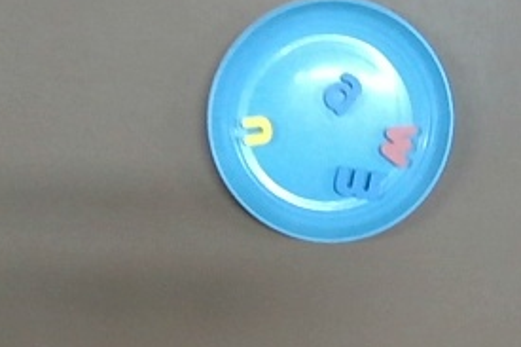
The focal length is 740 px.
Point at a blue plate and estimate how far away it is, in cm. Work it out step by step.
Location: (330, 122)
Edge pixels: (209, 119), (451, 119)
Span in the image = 451 - 209 = 242 px
Physical span ≈ 19.5 cm
Distance = focal length * physical span / span in the image = 740 * 19.5 / 242 = 59.6 cm
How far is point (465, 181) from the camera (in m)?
0.61
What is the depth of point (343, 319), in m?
0.63
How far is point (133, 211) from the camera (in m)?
0.62
